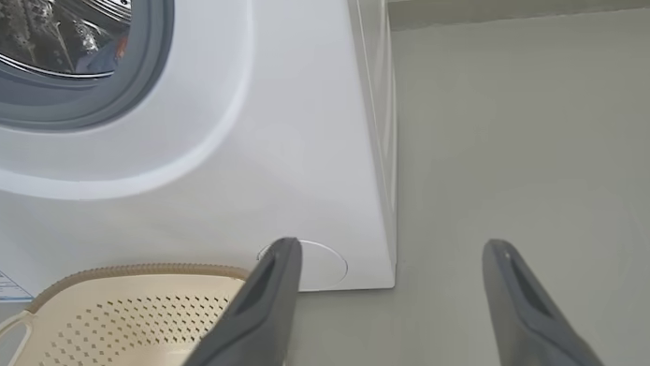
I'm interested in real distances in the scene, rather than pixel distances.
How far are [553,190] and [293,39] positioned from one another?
17.70 inches

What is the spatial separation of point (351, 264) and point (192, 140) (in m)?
0.22

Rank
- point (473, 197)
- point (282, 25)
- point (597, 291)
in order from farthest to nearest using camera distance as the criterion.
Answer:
point (473, 197), point (597, 291), point (282, 25)

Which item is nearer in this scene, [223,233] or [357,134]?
[357,134]

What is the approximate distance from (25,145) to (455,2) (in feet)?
2.63

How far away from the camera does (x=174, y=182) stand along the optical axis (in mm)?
463

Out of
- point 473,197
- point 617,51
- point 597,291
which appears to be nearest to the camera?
point 597,291

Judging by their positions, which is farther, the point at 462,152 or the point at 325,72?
the point at 462,152

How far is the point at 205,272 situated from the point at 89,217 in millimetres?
138

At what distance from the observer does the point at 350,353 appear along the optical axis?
20.49 inches

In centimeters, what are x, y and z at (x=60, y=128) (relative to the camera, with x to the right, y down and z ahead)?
(-24.8, -5.1, 45.8)

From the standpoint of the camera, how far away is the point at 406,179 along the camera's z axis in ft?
2.26

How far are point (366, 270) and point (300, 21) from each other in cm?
30.3

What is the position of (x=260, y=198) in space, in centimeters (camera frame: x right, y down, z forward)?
(-6.3, 1.6, 46.3)

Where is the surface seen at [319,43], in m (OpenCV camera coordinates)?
(-0.004, -0.101, 0.336)

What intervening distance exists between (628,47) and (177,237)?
83.4 centimetres

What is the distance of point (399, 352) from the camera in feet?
1.66

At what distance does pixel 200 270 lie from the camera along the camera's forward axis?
50.7 cm

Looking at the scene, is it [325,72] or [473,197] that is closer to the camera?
[325,72]

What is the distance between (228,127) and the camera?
0.41 m

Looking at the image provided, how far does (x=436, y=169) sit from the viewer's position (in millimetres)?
692

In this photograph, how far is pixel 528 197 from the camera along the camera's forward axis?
61.4 centimetres

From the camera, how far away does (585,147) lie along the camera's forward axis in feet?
2.14
